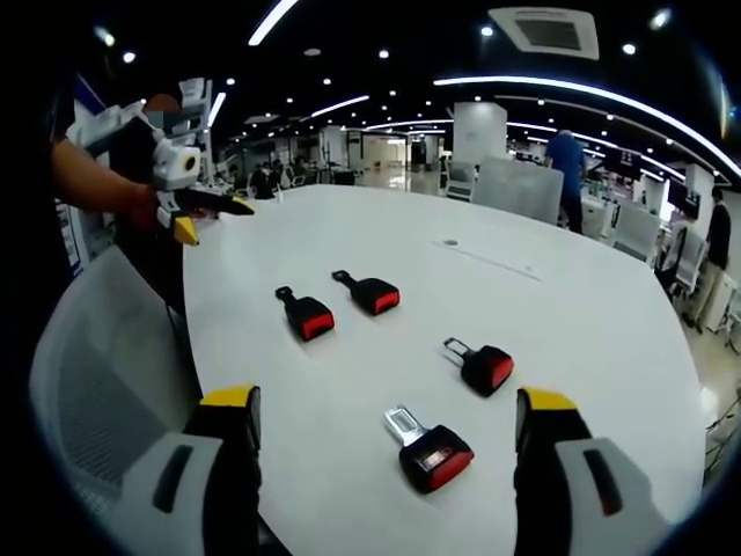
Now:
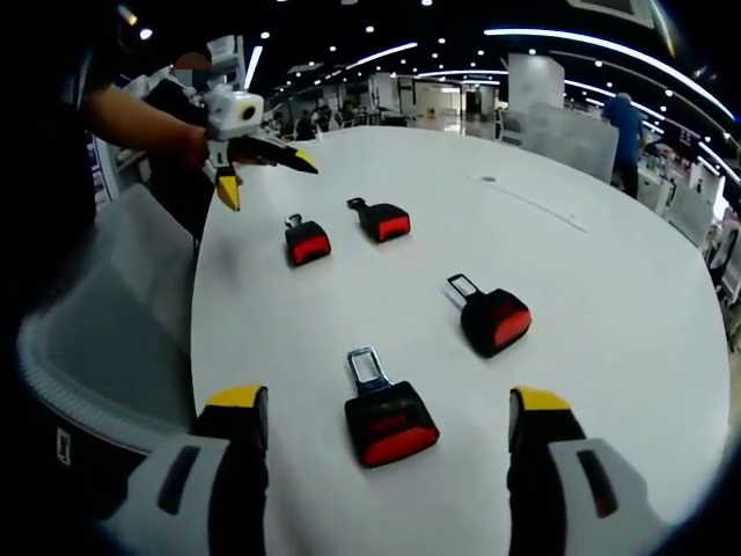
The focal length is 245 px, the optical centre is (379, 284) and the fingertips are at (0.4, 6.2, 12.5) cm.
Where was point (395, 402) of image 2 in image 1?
[438, 440]
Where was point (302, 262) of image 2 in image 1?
[310, 337]
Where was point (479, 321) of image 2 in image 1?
[477, 372]
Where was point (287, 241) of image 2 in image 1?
[290, 316]
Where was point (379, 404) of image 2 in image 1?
[426, 444]
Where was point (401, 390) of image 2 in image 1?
[439, 431]
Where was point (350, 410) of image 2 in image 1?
[403, 454]
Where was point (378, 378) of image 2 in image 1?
[416, 427]
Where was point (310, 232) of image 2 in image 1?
[313, 309]
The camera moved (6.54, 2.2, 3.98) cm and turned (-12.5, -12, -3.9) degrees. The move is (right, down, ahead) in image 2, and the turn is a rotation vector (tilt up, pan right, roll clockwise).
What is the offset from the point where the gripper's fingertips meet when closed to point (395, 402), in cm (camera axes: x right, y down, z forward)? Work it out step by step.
Same point in image 1: (438, 440)
Lens distortion: too large to triangulate
Depth by eye ≈ 13.1 cm
Right of the camera ≈ 0.9 cm
Down from the camera ≈ 6.9 cm
From the fingertips = (right, down, depth) - fingertips = (0.9, 6.9, 13.1) - (0.4, 6.2, 12.5) = (0.5, 0.7, 0.6) cm
If I closed now, would that point be between the fingertips? maybe
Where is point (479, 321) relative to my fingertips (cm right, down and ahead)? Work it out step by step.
Same point in image 1: (477, 372)
Lens distortion: too large to triangulate
Depth by eye ≈ 17.6 cm
Right of the camera ≈ 7.7 cm
Down from the camera ≈ 2.8 cm
From the fingertips = (right, down, depth) - fingertips = (7.7, 2.8, 17.6) - (0.4, 6.2, 12.5) = (7.3, -3.4, 5.1) cm
If I closed now, would that point be between the fingertips? no
